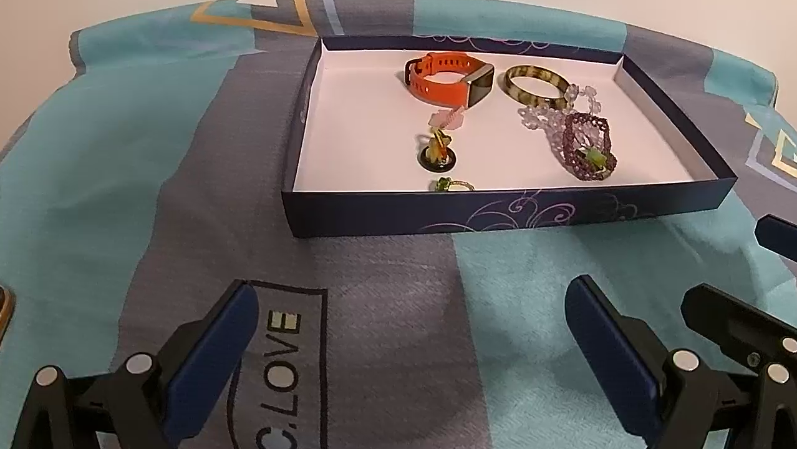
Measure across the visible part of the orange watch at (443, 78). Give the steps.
Physical size ≈ 6.8 cm
Edge pixels: (404, 77), (493, 81)
Apparent size = sqrt((493 - 404)^2 + (81 - 77)^2) = 89 px
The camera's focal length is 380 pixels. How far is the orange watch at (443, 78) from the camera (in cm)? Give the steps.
Depth = focal length * physical size / apparent size = 380 * 6.8 / 89 = 29.0 cm
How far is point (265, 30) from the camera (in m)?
0.363
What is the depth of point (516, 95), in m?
0.295
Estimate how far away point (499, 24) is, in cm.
37.6
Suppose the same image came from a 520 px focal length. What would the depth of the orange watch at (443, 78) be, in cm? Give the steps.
Depth = focal length * physical size / apparent size = 520 * 6.8 / 89 = 39.7 cm
